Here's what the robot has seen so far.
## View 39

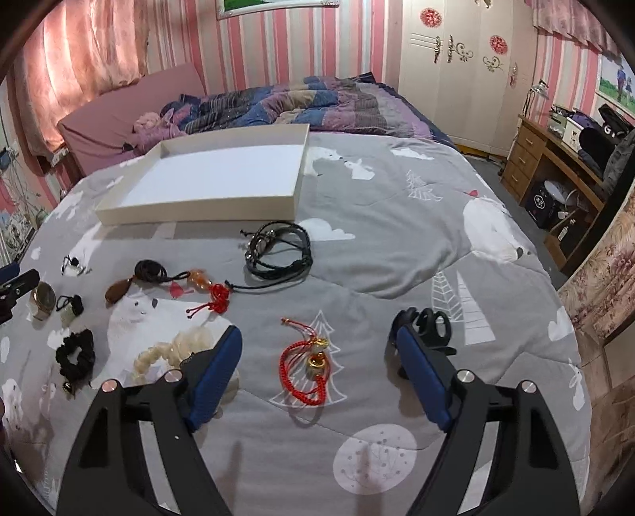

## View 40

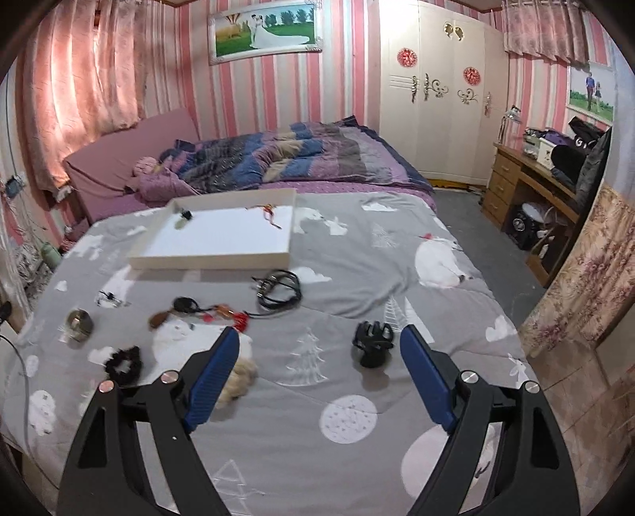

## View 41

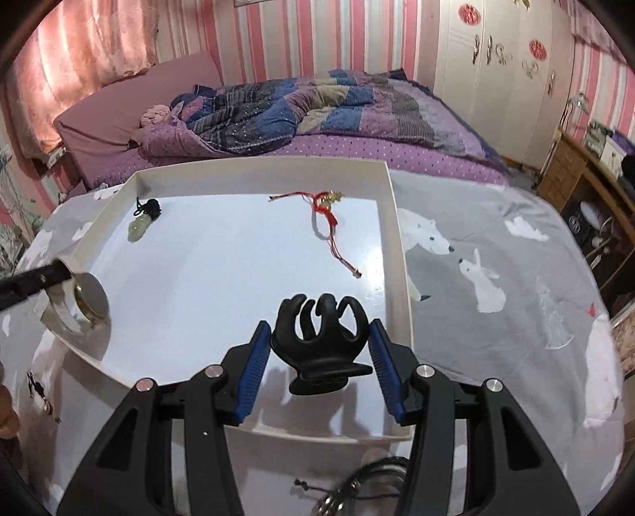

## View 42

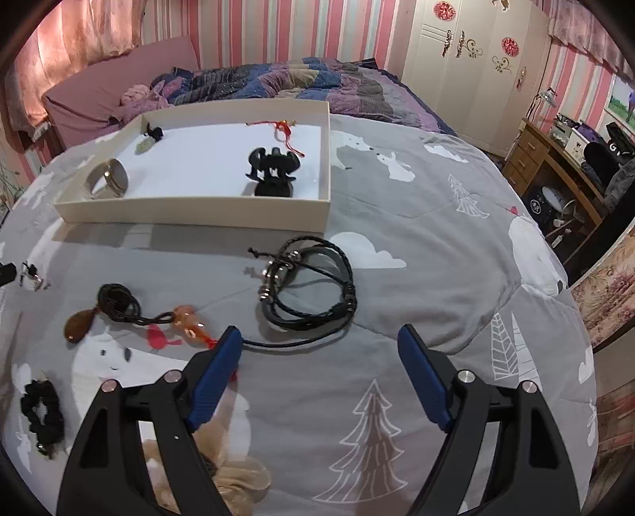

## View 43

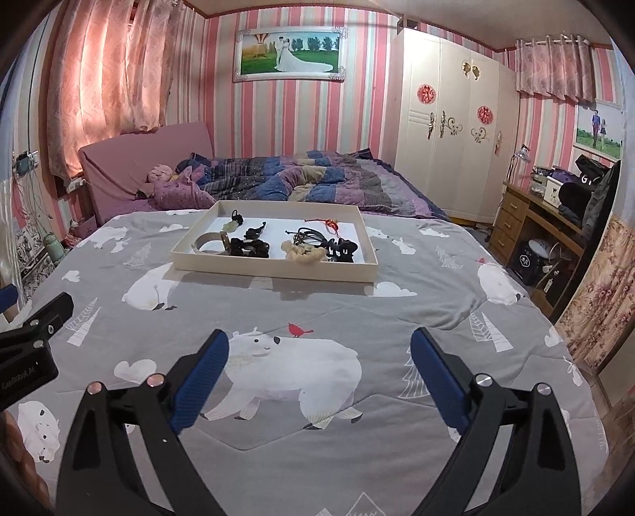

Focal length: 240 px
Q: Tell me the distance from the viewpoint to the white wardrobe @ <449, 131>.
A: About 2.052 m from the camera.
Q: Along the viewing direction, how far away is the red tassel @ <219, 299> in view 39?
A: Roughly 0.198 m.
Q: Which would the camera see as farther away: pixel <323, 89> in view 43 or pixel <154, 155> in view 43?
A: That would be pixel <323, 89> in view 43.
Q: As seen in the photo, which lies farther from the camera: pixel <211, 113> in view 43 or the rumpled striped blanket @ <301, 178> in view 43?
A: Pixel <211, 113> in view 43, I'd say.
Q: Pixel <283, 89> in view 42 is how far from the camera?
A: About 1.041 m from the camera.
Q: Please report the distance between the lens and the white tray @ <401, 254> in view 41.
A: Roughly 0.157 m.
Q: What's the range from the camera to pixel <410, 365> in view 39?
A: Approximately 0.085 m.
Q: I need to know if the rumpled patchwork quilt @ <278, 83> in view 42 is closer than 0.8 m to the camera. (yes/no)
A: no
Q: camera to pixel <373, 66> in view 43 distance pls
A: I'd say 2.188 m.
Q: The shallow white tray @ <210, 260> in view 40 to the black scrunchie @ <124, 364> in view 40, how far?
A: I get 0.219 m.
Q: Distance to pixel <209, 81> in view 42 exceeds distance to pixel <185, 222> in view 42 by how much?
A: by 1.034 m
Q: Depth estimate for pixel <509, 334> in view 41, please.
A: Depth: 0.142 m.
